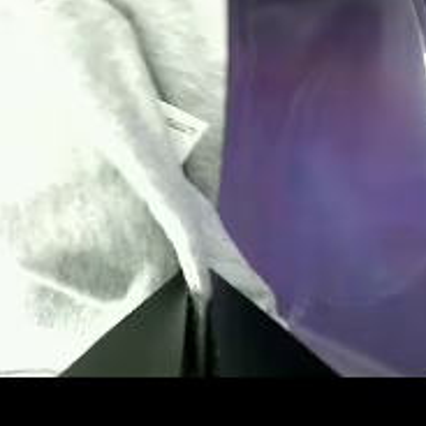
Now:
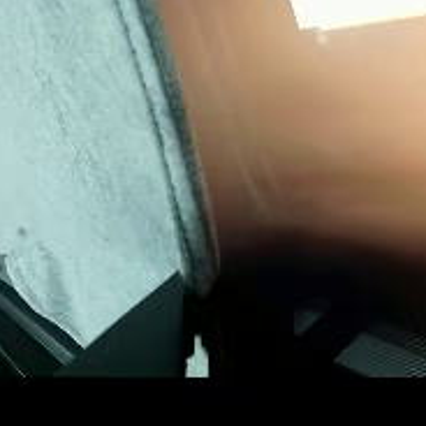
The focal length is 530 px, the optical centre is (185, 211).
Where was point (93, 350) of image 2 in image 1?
on the gripper
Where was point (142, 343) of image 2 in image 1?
on the gripper
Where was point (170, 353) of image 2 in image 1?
on the gripper
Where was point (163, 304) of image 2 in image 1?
on the gripper
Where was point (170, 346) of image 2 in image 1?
on the gripper
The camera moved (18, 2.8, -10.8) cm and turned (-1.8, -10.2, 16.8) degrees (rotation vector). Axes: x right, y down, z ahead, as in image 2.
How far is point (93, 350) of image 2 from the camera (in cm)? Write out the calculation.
Same point in image 1: it moves with the camera, so can't triangulate
Depth ≈ 10.7 cm
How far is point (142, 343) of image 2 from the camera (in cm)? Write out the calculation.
Same point in image 1: it moves with the camera, so can't triangulate
Depth ≈ 11.0 cm
